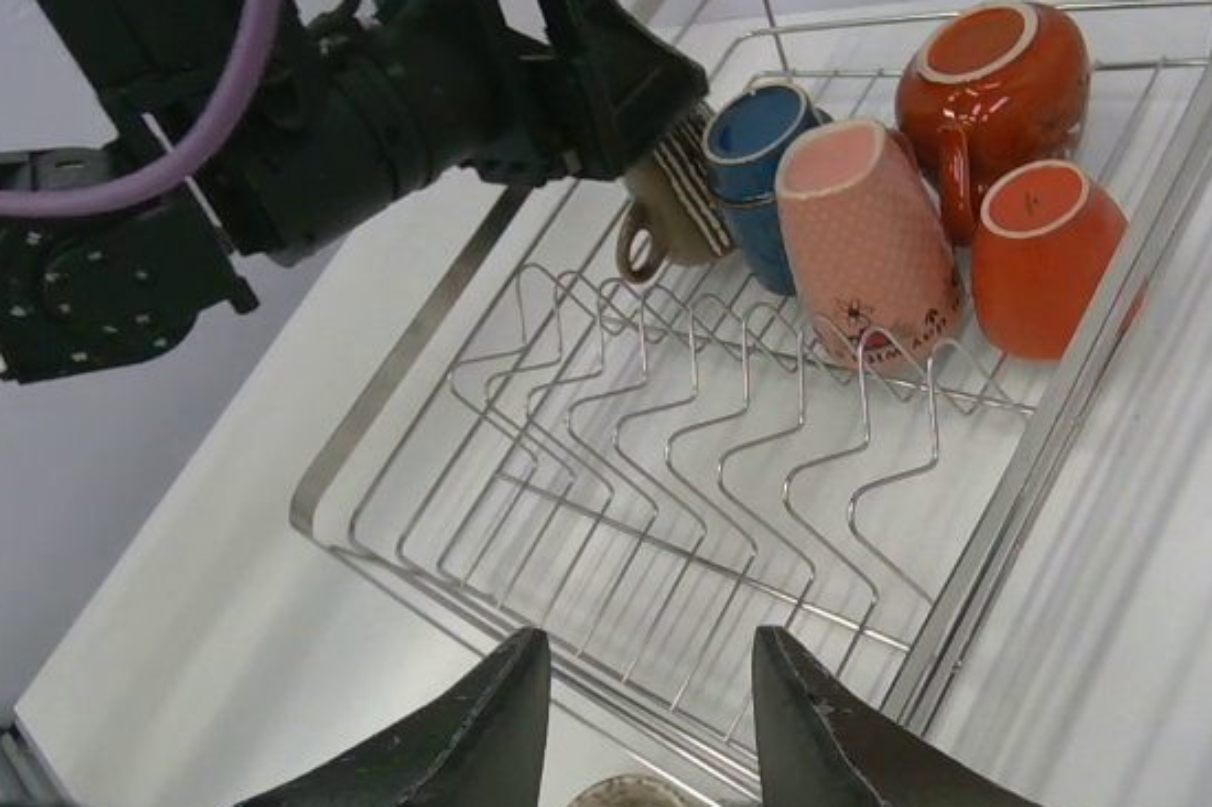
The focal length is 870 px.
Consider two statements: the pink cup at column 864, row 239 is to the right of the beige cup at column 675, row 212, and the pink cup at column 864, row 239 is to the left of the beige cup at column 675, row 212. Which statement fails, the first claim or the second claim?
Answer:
the second claim
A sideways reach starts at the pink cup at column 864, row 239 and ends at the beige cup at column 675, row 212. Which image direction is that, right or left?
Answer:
left
